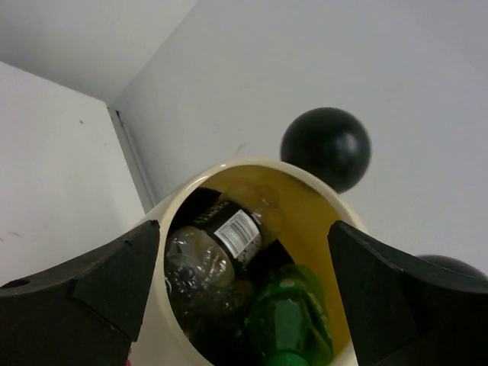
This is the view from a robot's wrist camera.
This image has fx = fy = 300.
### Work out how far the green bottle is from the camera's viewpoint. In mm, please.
180

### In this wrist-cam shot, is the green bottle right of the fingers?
yes

